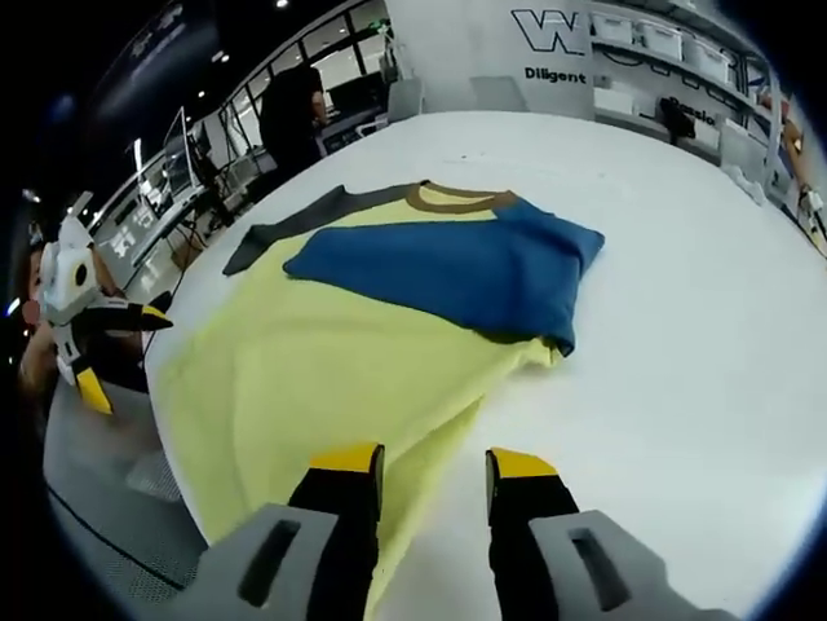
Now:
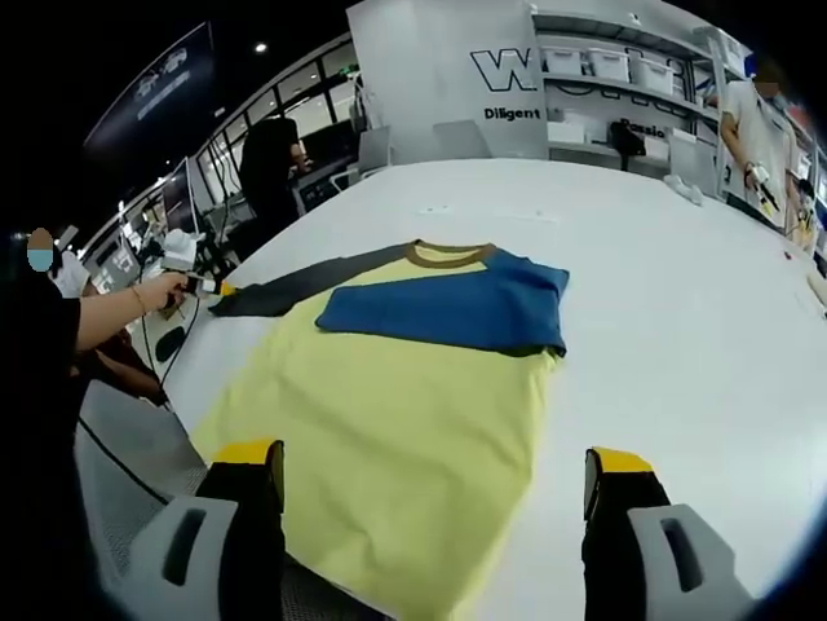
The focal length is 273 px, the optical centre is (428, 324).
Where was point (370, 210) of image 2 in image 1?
[389, 155]
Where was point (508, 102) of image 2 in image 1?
[551, 64]
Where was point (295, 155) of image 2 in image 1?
[315, 102]
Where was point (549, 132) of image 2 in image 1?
[595, 98]
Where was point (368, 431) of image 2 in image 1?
hidden
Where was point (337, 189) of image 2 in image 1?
[362, 136]
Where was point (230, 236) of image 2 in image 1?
[249, 186]
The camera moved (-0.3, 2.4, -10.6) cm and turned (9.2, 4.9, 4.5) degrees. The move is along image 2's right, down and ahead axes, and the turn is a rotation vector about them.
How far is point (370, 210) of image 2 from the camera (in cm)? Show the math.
Match in image 1: (389, 155)
Lens distortion: too large to triangulate
Depth by eye ≈ 64.7 cm
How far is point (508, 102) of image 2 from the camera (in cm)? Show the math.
Match in image 1: (551, 64)
Lens distortion: too large to triangulate
Depth by eye ≈ 180.5 cm
